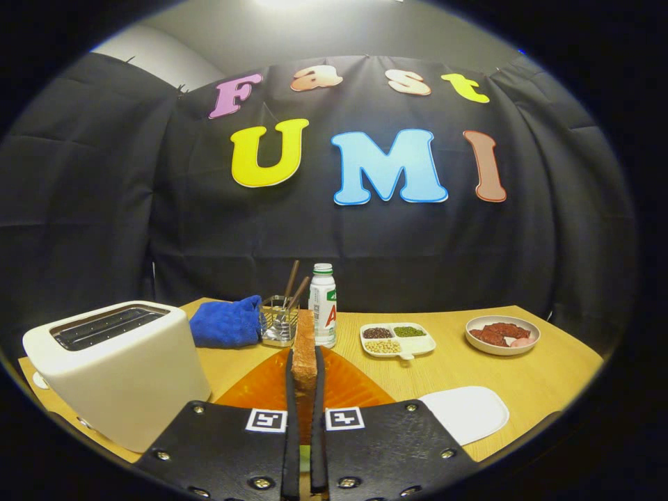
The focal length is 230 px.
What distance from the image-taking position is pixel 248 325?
0.417 meters

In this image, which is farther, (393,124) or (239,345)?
(393,124)

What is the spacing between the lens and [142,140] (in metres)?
0.654

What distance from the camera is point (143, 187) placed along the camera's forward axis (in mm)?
730

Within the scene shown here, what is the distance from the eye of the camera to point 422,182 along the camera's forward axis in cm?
62.8

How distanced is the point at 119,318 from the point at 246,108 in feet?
3.169

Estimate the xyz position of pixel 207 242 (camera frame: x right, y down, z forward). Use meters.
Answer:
(-0.459, -0.038, 0.743)

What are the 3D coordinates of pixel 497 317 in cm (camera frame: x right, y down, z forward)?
(44.3, 19.4, 46.5)

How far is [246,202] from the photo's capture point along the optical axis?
718 mm

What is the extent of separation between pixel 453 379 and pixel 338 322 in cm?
35.3

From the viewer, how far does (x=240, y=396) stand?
0.074m

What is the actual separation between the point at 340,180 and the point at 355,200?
0.085m

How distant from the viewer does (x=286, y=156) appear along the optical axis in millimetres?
696

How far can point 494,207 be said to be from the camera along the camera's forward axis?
602 mm

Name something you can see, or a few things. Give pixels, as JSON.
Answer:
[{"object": "orange plate", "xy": [353, 386]}]
